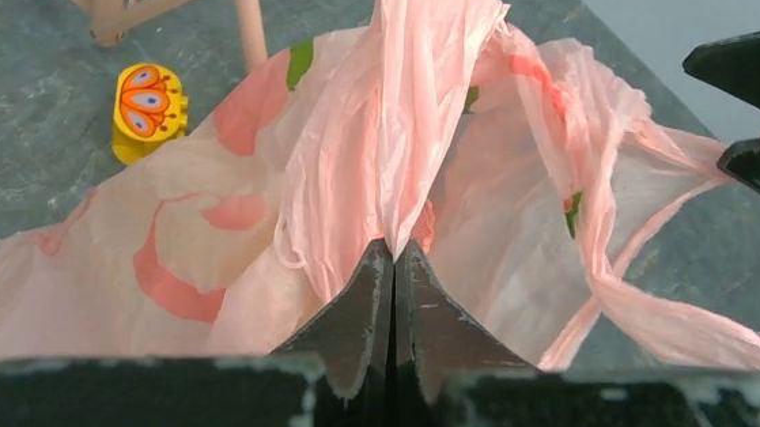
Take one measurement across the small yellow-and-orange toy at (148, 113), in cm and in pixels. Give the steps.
Actual size ≈ 4.2 cm
Edge pixels: (113, 113), (186, 113)
Size in pixels = 186 - 113 = 73 px
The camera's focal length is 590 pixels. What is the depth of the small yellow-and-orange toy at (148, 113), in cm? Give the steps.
Depth = focal length * actual size / size in pixels = 590 * 4.2 / 73 = 33.9 cm
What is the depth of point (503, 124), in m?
0.208
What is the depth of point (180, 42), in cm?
44.8
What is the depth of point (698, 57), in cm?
28.1
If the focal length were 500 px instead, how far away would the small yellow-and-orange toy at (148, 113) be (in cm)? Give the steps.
Depth = focal length * actual size / size in pixels = 500 * 4.2 / 73 = 28.8 cm
